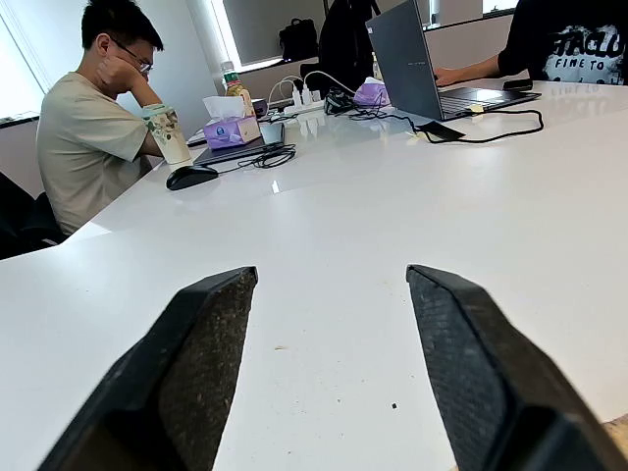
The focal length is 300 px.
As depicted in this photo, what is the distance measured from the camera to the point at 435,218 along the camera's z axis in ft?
1.128

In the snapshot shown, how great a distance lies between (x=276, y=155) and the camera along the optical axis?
2.515 feet

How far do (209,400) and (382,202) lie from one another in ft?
1.227

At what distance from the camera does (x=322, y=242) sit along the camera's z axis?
13.74 inches

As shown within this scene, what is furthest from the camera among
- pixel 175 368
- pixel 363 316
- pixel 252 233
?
pixel 252 233

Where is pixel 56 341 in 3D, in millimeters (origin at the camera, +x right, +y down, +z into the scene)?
(-253, 83, 281)

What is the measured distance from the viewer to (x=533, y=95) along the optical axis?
0.801 metres

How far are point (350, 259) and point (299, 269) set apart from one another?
0.054 metres

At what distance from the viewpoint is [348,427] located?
165 mm

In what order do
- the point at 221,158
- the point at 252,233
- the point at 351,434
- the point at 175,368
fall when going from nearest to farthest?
1. the point at 175,368
2. the point at 351,434
3. the point at 252,233
4. the point at 221,158

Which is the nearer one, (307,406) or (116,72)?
(307,406)

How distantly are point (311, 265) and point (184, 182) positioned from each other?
1.668 ft

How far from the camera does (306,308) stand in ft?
0.837

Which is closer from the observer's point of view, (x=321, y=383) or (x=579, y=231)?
(x=321, y=383)

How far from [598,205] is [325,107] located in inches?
39.09

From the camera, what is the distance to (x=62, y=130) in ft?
2.672

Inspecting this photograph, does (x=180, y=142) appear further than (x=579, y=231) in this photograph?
Yes

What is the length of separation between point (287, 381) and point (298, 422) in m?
0.030

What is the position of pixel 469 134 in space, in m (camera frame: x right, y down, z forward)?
(0.287, -0.234, 0.583)

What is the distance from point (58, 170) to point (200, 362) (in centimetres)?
108.8

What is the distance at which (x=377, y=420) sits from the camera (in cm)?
16.5

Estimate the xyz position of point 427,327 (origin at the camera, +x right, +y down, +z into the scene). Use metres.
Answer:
(0.030, 0.021, 0.085)

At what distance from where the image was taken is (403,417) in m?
0.164
